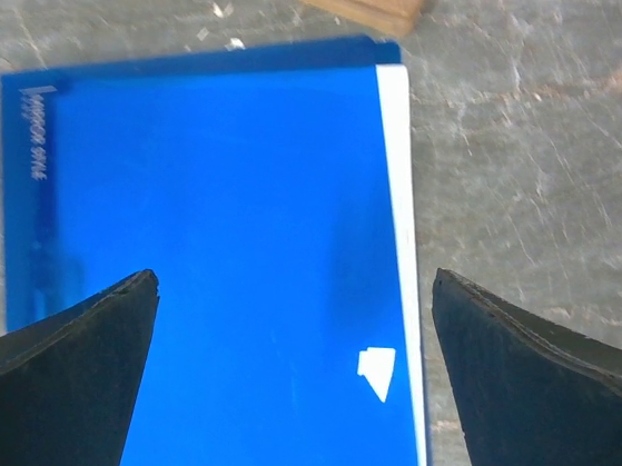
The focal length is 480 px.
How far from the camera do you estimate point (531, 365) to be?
0.289ft

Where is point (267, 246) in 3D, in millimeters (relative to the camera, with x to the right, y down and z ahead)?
(-26, 8, 288)

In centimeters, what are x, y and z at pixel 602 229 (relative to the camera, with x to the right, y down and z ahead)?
(16.6, -0.2, 27.8)

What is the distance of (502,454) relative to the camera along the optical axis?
10.1 cm

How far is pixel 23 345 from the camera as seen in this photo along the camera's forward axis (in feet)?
0.284

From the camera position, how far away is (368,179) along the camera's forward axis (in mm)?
286

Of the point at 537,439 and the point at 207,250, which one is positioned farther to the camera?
the point at 207,250

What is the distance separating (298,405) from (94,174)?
18.9 centimetres

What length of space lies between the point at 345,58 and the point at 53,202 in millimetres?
202

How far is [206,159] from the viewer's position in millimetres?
292

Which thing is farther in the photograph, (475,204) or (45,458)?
(475,204)

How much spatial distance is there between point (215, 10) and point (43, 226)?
173 mm

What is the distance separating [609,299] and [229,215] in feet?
0.735

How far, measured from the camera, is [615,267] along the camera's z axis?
0.907ft

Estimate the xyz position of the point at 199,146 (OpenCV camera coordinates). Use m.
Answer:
(-0.069, -0.053, 0.293)

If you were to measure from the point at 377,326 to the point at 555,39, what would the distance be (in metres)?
0.199

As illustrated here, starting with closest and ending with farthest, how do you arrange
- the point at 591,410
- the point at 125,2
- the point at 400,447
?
the point at 591,410
the point at 400,447
the point at 125,2

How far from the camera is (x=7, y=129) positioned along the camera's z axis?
0.296 meters

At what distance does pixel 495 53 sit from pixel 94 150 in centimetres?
25.2

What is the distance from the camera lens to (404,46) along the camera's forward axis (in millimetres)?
289

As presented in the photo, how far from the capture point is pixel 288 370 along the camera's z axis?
28.4 centimetres

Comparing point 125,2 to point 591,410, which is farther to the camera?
point 125,2

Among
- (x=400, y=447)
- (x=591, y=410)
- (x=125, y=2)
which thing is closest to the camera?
(x=591, y=410)
